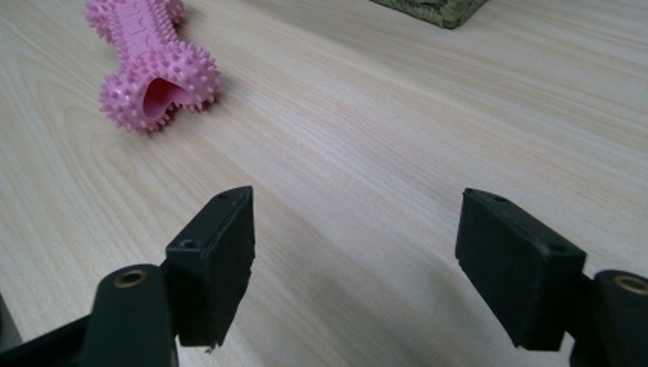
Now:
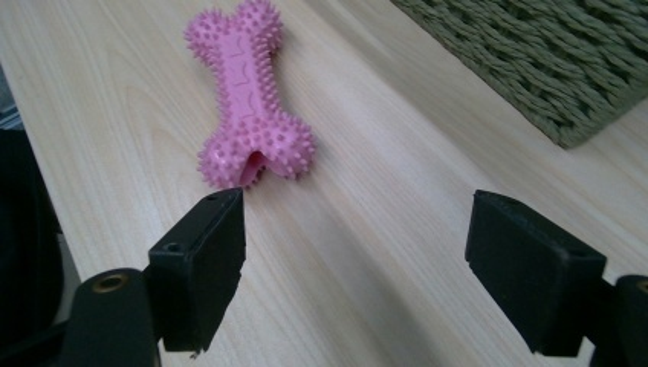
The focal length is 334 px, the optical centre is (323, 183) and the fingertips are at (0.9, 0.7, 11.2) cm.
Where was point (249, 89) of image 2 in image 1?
[146, 34]
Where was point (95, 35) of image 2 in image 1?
[6, 51]
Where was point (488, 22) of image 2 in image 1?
out of view
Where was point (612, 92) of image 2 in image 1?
out of view
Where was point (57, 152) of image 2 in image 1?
out of view
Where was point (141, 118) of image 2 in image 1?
[53, 102]
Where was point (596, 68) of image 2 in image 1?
out of view
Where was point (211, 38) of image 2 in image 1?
[109, 9]
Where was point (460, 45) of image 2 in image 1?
out of view
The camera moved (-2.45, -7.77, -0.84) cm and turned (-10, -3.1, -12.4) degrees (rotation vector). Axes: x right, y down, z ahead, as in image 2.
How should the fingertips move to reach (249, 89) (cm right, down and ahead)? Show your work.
Match in image 1: (146, 34)
Lens distortion: small
Without the rotation = (146, 34) rotated by (10, 3.1, 12.4) degrees = (196, -74)
Parallax in y = -74 - 89 = -163 px
Pixels from centre = -74 - 183 = -257 px
Depth = (focal length × move down - pixels from centre × move ahead) / parallax = (334 × (-7.77) - (-257) × (-0.84)) / (-163) = (-2595.18 - 215.88) / (-163) = -2811.06 / (-163) = 17.2 cm
Right of the camera = (x - centre x) × depth / focal length = (249 - 323) × 17.2 / 334 = -3.8 cm
Down from the camera = (y - centre y) × depth / focal length = (89 - 183) × 17.2 / 334 = -4.8 cm
From the fingertips = (right, down, depth) - fingertips = (-3.8, -4.8, 17.2) - (0.9, 0.7, 11.2) = (-4.7, -5.5, 6.0) cm
Is that point where the fingertips would close? no
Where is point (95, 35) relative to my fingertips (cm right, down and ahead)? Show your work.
Match in image 1: (6, 51)
Lens distortion: small
Without the rotation = (6, 51) rotated by (10, 3.1, 12.4) degrees = (51, -83)
Parallax in y = -83 - 35 = -118 px
Pixels from centre = -83 - 183 = -266 px
Depth = (focal length × move down - pixels from centre × move ahead) / parallax = (334 × (-7.77) - (-266) × (-0.84)) / (-118) = (-2595.18 - 223.44) / (-118) = -2818.62 / (-118) = 23.9 cm
Right of the camera ≈ -16.5 cm
Down from the camera ≈ -10.7 cm
From the fingertips = (right, down, depth) - fingertips = (-16.5, -10.7, 23.9) - (0.9, 0.7, 11.2) = (-17.4, -11.4, 12.7) cm
Is that point where the fingertips would close? no
